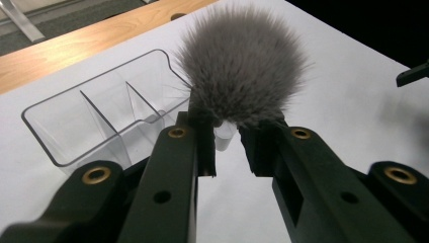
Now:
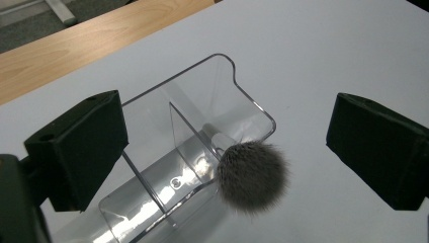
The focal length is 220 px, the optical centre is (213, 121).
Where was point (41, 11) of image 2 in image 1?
[9, 32]
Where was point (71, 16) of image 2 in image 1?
[40, 36]
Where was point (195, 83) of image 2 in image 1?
[144, 69]
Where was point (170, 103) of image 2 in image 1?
[126, 82]
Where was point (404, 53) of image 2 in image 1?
[315, 56]
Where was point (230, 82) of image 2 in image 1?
[167, 68]
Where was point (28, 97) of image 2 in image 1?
[13, 93]
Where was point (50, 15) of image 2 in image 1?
[18, 36]
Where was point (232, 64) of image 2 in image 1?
[166, 55]
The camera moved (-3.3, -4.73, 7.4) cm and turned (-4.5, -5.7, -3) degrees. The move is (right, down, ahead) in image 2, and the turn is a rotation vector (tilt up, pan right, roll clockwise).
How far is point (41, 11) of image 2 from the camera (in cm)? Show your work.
In image 1: (9, 32)
Lens distortion: small
Corrected for the turn = (9, 32) rotated by (4.5, 5.7, 3) degrees = (45, 10)
Shift in x = 45 - 41 = 4 px, too small to triangulate
Depth by eye ≈ 123.2 cm
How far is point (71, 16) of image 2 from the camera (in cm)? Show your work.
In image 1: (40, 36)
Lens distortion: small
Corrected for the turn = (40, 36) rotated by (4.5, 5.7, 3) degrees = (73, 14)
Shift in x = 73 - 71 = 2 px, too small to triangulate
Depth by eye ≈ 118.7 cm
